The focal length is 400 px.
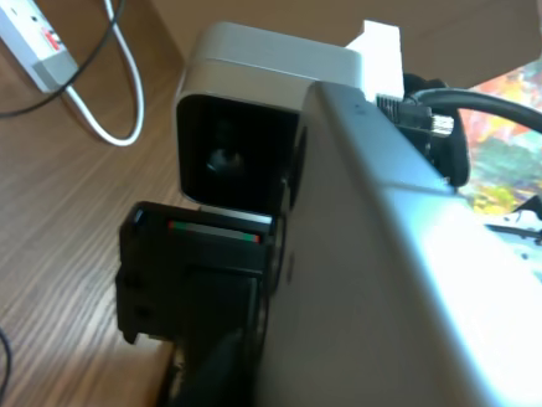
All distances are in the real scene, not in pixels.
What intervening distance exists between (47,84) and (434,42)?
0.672m

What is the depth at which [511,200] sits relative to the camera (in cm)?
274.5

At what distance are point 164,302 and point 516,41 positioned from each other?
2.873 ft

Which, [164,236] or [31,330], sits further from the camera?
[31,330]

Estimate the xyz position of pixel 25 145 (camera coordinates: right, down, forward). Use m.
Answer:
(-0.245, -0.058, 0.403)

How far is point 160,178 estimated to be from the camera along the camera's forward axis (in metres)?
0.608

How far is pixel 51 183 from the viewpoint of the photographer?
0.418 m

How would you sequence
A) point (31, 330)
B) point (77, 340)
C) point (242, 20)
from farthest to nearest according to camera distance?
point (242, 20), point (77, 340), point (31, 330)

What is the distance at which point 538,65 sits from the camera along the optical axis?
225.1cm

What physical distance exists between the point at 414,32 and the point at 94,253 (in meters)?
0.683

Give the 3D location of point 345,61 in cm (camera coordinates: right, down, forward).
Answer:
(1.6, -3.0, 8.5)

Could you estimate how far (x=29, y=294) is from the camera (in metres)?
0.354

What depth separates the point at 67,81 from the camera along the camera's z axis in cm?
46.0

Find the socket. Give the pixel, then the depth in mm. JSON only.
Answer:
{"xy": [20, 24], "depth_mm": 418}

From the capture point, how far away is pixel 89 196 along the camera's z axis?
1.511ft

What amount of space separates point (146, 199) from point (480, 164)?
261.0 cm

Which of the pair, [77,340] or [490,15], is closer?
[77,340]

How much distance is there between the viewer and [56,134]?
44.5 cm
